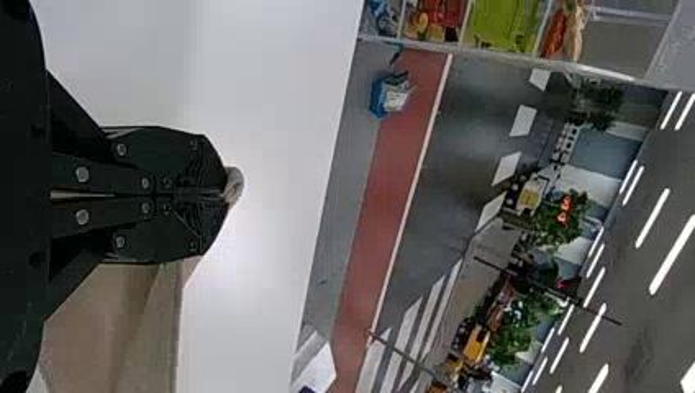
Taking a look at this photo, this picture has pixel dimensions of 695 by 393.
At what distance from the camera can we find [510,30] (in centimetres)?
127.7

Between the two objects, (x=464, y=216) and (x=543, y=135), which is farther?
(x=543, y=135)

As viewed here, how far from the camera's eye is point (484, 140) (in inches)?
195.64

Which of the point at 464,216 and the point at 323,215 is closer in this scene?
the point at 323,215

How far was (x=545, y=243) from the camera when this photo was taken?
842.4cm

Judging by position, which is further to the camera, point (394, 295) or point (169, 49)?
point (394, 295)

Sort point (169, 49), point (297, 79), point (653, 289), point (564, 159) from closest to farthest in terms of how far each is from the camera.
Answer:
point (169, 49) < point (297, 79) < point (653, 289) < point (564, 159)

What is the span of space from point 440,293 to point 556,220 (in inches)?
159.89

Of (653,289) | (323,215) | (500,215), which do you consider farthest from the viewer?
(500,215)

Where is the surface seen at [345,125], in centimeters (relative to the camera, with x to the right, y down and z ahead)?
(-1.6, -41.3, 210.4)

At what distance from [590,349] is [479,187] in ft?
15.024

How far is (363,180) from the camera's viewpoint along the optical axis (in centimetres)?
253.0

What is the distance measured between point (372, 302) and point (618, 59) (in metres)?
2.865

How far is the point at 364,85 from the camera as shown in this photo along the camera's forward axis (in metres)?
2.118

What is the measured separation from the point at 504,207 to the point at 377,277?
622.5cm

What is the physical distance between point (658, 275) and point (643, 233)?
7.759ft

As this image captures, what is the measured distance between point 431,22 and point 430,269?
4.133 meters

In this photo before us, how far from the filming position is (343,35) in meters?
0.599

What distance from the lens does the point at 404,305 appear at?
469.4 centimetres

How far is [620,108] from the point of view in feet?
40.476

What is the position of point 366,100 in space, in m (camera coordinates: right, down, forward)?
(0.115, -0.582, 2.189)

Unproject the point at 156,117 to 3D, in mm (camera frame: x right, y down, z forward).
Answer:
(-225, -92, 415)

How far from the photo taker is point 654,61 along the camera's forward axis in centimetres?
123.5
